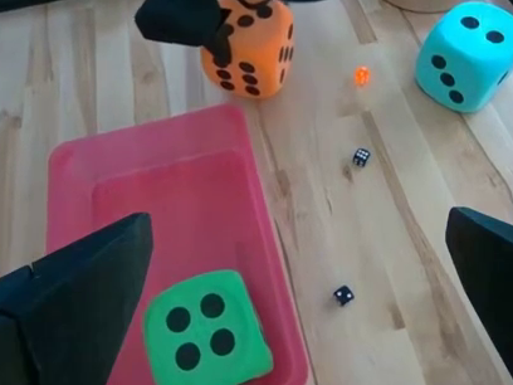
Query: Quick one: is the orange die at <252, 76> closer to the lens than the green die at <210, 354>, or farther?
Result: farther
Query: Quick one: left or right to line the gripper up with the teal die at <478, 40>?
Result: right
Query: In the wrist camera image, does the orange die at <252, 76> need to be moved right or left to be at the teal die at <478, 40>?
Result: right
Query: Taking the orange die at <252, 76> as the fixed target, in which direction, right or left, must the pink bin at <167, 167> travel within the frame?
Result: right
Query: Versus the green die at <210, 354>, is the teal die at <478, 40> further right or further left in the image?
Result: right
Query: The pink bin at <167, 167> doesn't move, so does the green die at <210, 354> have to travel farther from the camera or closer to the camera to get to it?
Result: farther
Query: If the robot picked up the teal die at <478, 40>, which way would it have to carry it in the image to reach the green die at <210, 354>, down or up?
Result: down
